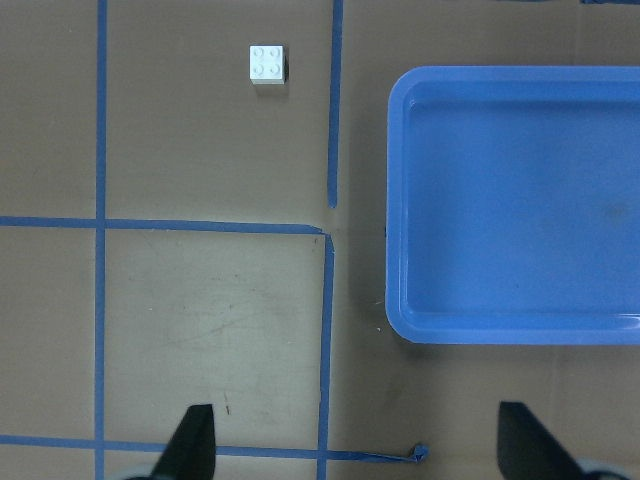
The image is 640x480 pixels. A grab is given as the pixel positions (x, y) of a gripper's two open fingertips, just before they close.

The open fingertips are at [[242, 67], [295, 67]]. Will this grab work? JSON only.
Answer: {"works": true}

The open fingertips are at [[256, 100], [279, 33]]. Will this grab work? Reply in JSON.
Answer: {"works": true}

